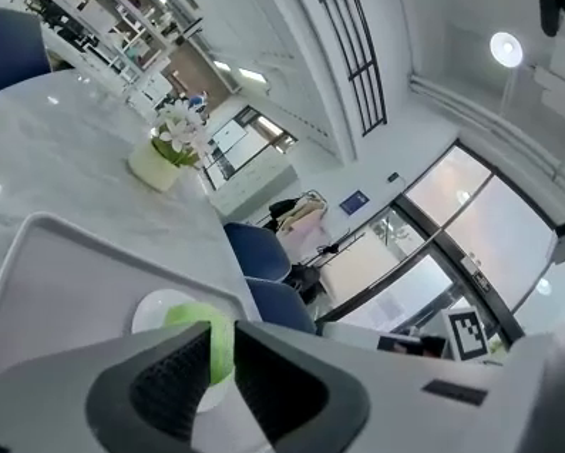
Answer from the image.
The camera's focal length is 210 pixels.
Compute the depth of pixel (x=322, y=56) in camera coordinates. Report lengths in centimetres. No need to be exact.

Close to 244 centimetres.

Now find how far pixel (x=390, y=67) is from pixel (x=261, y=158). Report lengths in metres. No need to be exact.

Estimated: 3.10 metres.

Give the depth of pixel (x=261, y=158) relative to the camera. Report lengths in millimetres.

Looks like 4496 millimetres.

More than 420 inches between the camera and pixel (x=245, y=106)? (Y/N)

N.

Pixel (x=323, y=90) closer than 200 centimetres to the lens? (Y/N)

N.

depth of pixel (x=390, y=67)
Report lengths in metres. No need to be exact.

Depth: 3.36 metres.

